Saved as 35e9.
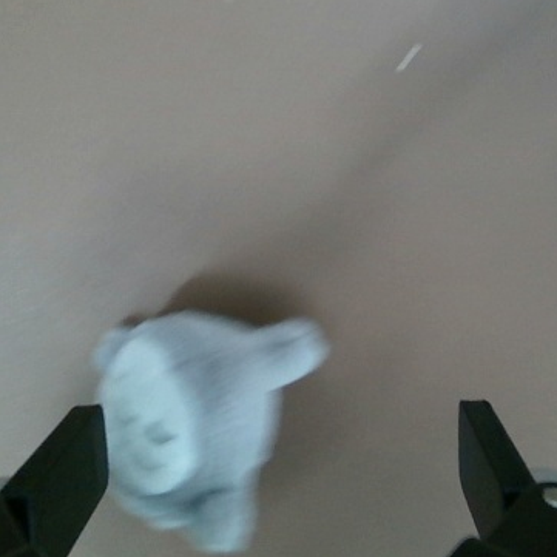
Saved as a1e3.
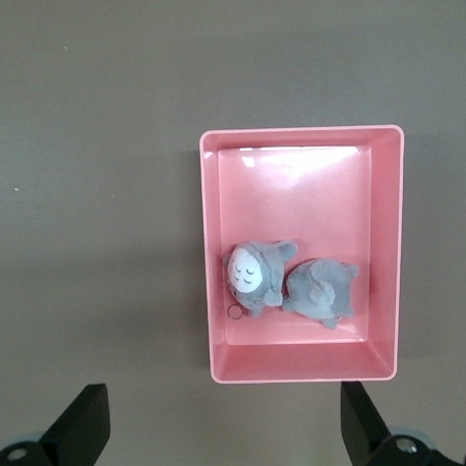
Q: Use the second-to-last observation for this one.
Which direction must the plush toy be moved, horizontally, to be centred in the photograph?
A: right
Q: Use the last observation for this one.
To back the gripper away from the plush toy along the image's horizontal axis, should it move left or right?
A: left
